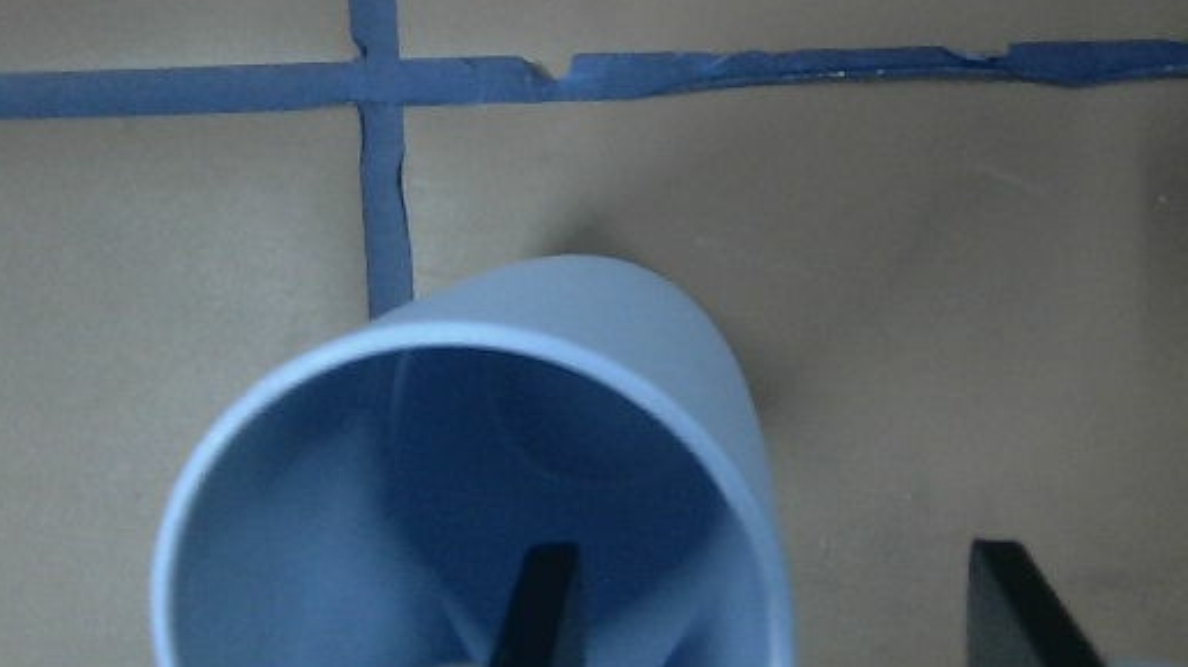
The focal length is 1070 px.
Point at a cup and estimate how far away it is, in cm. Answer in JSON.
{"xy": [596, 351], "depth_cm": 12.9}
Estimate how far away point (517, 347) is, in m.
0.128
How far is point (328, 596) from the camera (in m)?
0.161
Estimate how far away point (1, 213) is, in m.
0.231
